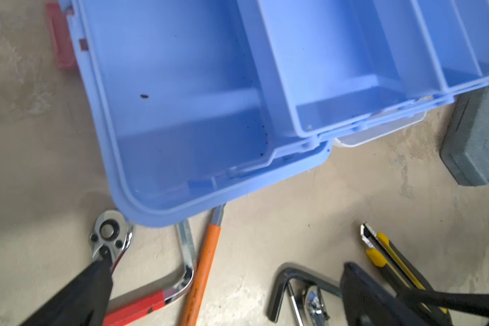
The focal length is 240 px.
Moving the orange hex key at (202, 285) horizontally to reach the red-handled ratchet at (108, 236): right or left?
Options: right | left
left
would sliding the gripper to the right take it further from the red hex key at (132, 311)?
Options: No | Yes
Yes
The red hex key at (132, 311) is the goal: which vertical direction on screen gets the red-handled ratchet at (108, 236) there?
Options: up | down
down
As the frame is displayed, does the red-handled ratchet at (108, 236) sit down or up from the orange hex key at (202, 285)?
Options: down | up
up
